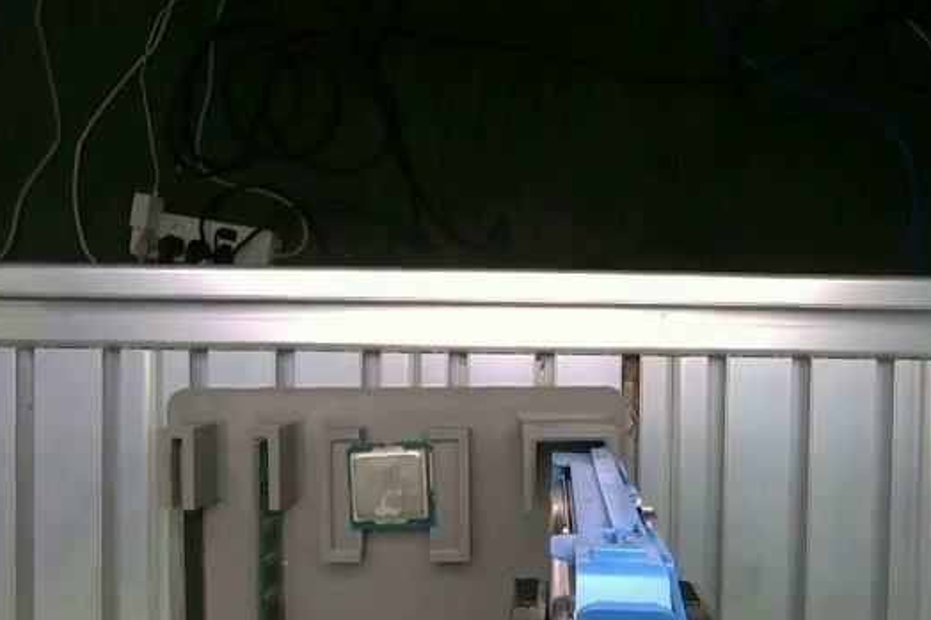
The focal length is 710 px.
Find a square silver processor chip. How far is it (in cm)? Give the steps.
Pixel: (391, 485)
Edge pixels: (389, 445), (392, 527)
Size in pixels = √((392 - 389)² + (527 - 445)²) = 82 px
Real size ≈ 3.6 cm
Depth = focal length · real size / size in pixels = 710 · 3.6 / 82 = 31.2 cm
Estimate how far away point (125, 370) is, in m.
0.321
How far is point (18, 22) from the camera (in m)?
1.145
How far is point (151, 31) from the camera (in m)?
1.145
